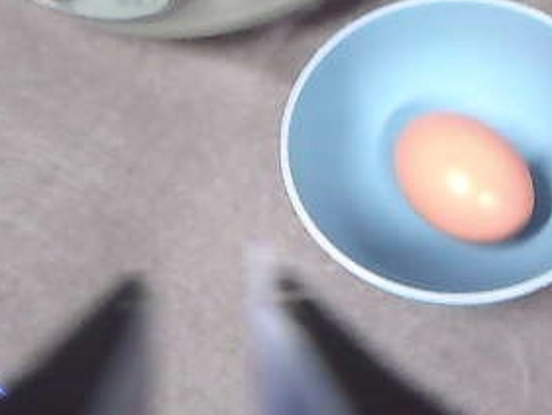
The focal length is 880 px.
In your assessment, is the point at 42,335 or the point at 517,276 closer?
the point at 517,276

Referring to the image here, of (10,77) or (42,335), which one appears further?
(10,77)

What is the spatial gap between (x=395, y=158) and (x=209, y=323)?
100 millimetres

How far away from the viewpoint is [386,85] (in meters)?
0.362

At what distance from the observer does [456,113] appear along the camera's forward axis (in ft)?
1.138

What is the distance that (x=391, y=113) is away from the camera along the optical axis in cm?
36.8

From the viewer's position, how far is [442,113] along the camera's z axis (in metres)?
0.347

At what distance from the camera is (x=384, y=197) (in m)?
0.360

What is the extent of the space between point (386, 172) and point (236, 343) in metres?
0.091

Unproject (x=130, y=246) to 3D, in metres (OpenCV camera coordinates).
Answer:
(-0.063, 0.017, 0.382)

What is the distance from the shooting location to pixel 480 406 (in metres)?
0.337

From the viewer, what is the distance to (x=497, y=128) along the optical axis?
0.363 meters

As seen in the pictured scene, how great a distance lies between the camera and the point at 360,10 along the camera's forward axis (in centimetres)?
40.9

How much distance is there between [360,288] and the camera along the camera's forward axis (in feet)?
1.183

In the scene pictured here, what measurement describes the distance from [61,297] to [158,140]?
0.082 m

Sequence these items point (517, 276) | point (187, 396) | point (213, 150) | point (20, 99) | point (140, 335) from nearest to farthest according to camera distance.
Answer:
point (140, 335) < point (517, 276) < point (187, 396) < point (213, 150) < point (20, 99)

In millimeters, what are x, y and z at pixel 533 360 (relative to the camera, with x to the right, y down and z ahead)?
(93, 55, 340)

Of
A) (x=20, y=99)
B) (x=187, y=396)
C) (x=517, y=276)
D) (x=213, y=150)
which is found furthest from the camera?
(x=20, y=99)

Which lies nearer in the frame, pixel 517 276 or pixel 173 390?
pixel 517 276

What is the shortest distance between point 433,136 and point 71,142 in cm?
16.9

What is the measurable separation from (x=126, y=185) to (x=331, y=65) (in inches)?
4.41

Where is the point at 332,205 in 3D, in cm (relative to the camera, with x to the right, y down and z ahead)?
(2.2, -0.1, 34.2)
